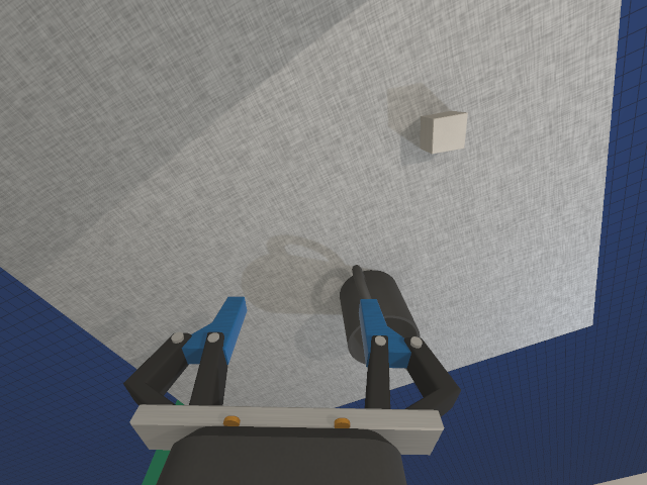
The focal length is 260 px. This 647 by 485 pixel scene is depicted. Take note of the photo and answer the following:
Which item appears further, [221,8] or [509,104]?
[509,104]

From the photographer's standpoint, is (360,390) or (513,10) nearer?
(513,10)

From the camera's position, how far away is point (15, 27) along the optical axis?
0.20 metres

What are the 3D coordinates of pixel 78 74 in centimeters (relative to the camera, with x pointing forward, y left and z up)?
(21.7, 20.1, 13.8)

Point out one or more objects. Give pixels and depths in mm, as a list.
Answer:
- block (443, 131): 228 mm
- mug (387, 302): 280 mm

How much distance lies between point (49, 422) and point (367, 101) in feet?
8.85

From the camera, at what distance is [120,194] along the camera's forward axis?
267mm

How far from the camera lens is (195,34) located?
209mm

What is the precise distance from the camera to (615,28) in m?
0.22

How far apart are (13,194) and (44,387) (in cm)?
206.6

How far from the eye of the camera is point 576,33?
22.4 cm

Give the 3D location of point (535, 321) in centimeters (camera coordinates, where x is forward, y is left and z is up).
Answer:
(39.6, -31.7, -11.9)

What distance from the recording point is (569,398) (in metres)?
1.97

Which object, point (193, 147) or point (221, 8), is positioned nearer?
point (221, 8)

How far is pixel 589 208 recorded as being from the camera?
307 millimetres

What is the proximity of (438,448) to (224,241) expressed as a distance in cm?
280.3

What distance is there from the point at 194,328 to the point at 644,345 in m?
2.66

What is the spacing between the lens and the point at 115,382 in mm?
1573
